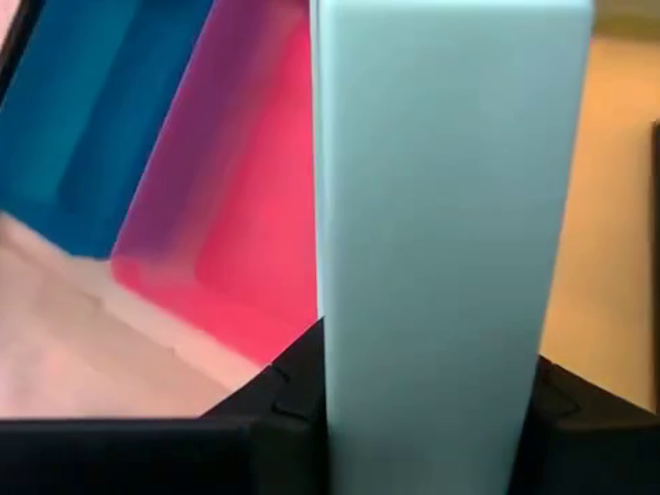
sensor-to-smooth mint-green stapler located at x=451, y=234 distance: 0.05 metres
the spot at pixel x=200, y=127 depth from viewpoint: 0.34 metres
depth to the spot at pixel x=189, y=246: 0.36 metres
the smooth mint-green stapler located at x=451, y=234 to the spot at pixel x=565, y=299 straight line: 0.23 metres
